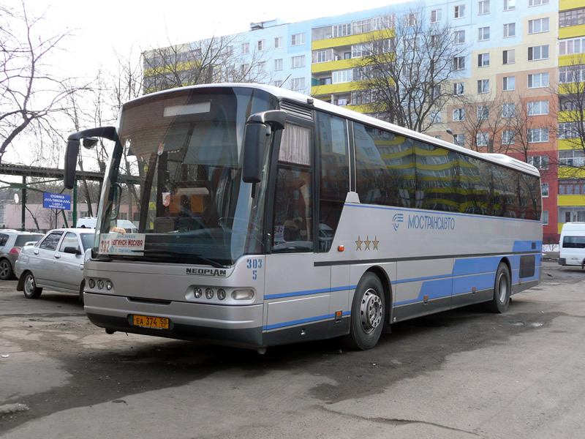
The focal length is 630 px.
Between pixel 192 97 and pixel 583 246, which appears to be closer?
pixel 192 97

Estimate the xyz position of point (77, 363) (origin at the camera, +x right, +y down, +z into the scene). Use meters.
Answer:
(-2.58, 1.73, 7.62)

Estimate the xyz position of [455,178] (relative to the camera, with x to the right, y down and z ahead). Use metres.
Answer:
(3.03, -0.77, 11.80)

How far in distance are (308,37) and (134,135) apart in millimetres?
65917

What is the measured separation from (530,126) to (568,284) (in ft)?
113

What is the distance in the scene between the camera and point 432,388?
6.70m

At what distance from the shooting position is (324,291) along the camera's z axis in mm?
7844

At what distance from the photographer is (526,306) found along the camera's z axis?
15219 mm

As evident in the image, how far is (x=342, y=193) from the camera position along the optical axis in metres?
8.25

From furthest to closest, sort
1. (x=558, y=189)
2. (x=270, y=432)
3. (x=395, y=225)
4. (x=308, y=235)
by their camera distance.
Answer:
(x=558, y=189) → (x=395, y=225) → (x=308, y=235) → (x=270, y=432)

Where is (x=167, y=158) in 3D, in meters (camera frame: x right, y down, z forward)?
(-1.43, -0.70, 7.27)

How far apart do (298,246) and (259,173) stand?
1.40m

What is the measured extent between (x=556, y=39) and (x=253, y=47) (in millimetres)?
33187

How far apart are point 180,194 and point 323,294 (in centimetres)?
217

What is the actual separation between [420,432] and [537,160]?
51598mm

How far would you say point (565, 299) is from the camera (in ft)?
55.3

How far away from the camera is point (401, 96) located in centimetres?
4225

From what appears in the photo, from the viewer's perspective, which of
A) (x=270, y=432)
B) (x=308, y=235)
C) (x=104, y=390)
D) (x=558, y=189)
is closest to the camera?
(x=270, y=432)

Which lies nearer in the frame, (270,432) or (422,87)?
(270,432)

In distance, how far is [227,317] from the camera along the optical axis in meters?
6.60

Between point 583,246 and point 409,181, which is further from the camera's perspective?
point 583,246

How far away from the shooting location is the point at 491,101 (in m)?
49.1

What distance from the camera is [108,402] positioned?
5.87 metres
